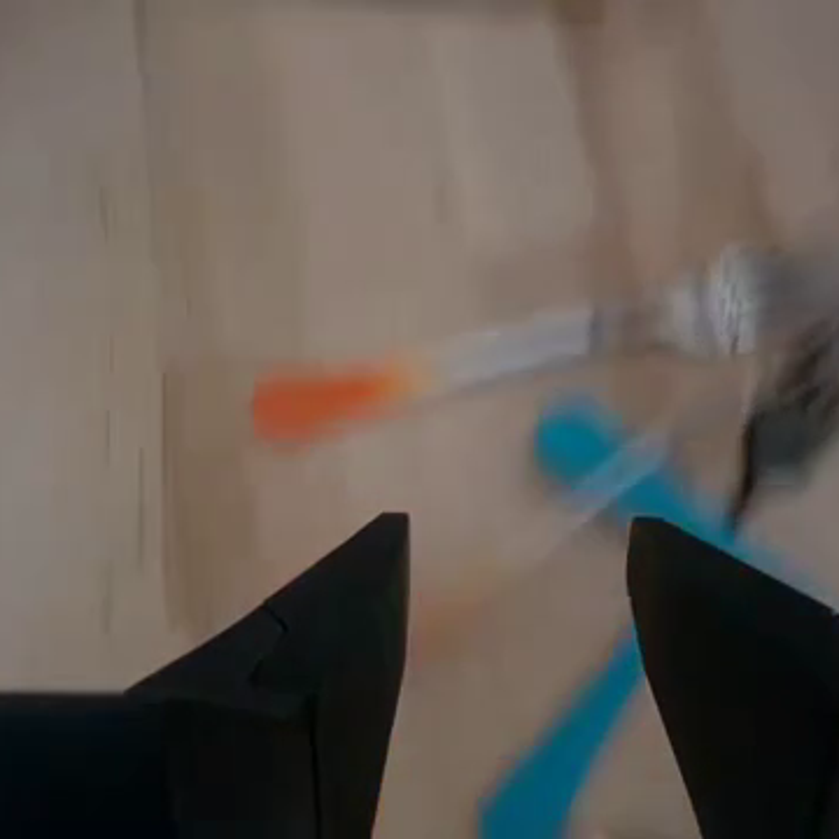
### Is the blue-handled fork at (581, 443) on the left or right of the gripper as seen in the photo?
right

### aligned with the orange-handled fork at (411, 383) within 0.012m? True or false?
false

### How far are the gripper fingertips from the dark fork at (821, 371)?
0.140m

